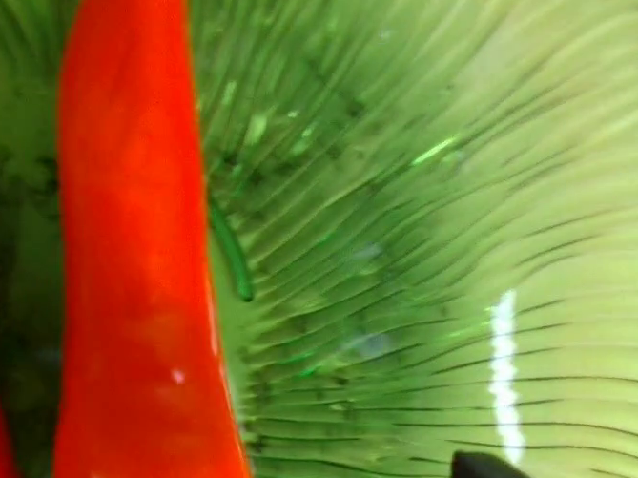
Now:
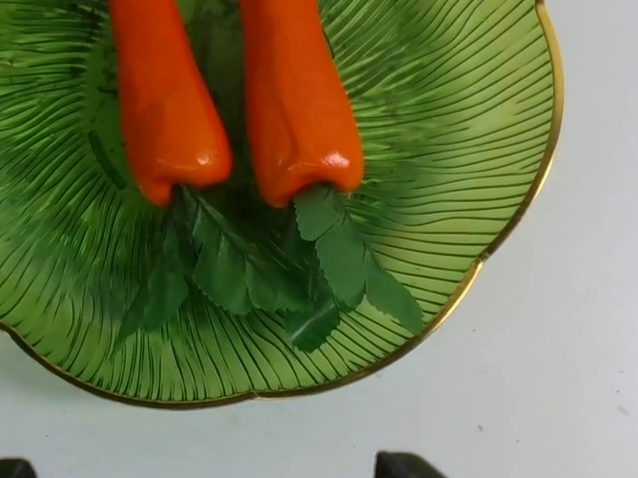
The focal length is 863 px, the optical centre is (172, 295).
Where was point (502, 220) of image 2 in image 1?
out of view
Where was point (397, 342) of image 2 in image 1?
out of view
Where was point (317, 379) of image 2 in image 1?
out of view
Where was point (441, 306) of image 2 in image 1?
out of view
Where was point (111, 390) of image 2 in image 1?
out of view
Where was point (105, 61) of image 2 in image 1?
out of view
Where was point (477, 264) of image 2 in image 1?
out of view
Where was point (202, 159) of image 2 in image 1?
out of view
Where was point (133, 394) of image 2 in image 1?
out of view
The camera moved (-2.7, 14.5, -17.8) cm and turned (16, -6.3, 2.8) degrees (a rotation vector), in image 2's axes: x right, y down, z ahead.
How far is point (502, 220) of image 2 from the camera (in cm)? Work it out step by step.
In image 1: out of view, so can't triangulate
Depth by eye ≈ 30.6 cm
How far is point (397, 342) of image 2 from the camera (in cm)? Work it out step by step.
In image 1: out of view, so can't triangulate
Depth by eye ≈ 30.3 cm
